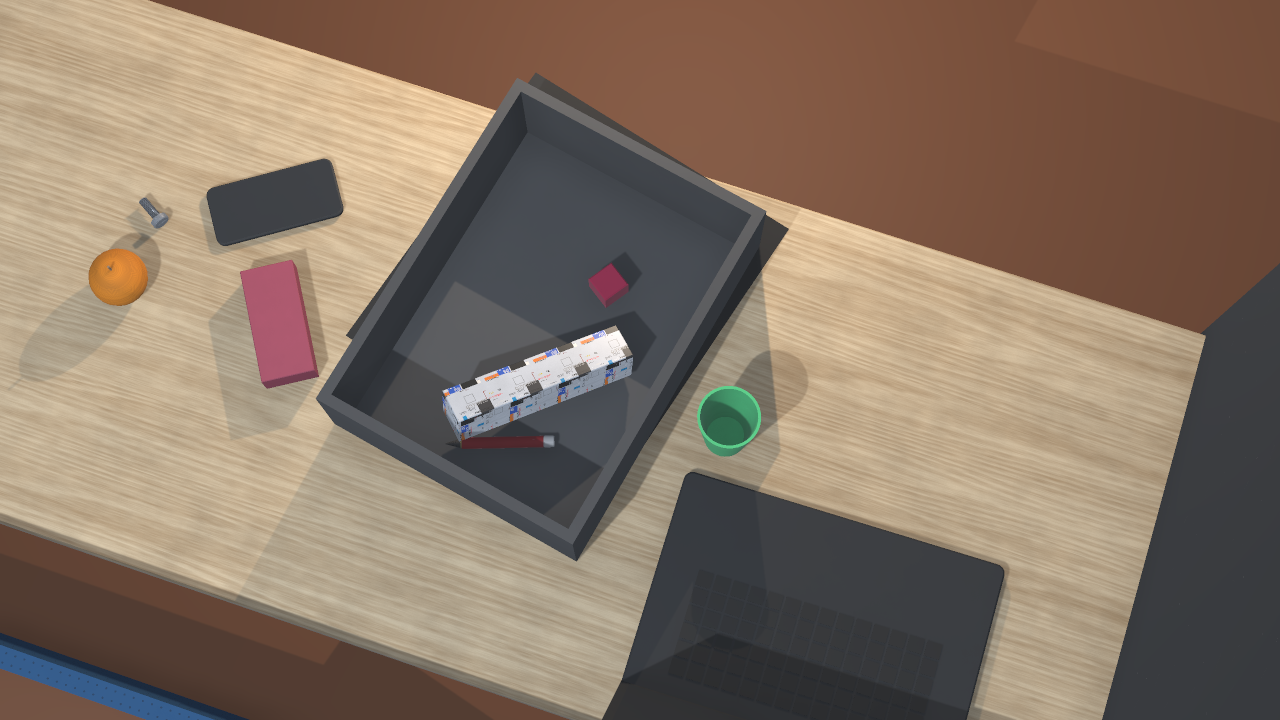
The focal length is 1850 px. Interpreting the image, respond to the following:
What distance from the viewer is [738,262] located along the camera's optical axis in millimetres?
1917

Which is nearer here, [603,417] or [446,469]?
[446,469]

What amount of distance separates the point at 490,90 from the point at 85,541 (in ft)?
3.423

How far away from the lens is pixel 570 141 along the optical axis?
201.0 cm

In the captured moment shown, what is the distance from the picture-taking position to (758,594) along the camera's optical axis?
1.924m

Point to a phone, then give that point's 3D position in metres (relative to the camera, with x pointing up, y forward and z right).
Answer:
(274, 202), at (0.173, 2.035, -0.402)

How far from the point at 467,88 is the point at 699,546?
104.3 cm

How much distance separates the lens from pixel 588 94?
272.9 centimetres

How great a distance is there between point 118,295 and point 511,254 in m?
0.421

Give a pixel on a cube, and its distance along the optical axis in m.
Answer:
(608, 285), 1.985 m

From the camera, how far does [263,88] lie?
2077 mm

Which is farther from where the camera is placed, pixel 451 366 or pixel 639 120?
pixel 639 120

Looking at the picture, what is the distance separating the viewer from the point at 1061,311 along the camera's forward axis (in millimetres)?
2012

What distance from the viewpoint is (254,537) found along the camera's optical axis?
1952 mm

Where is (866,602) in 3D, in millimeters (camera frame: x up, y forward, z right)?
(-252, 1922, 236)

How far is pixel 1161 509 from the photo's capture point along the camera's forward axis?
6.385 feet

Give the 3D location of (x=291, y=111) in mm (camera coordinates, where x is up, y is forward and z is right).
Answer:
(278, 2071, -390)

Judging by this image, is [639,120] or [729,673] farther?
[639,120]

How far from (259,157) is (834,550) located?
2.517 feet
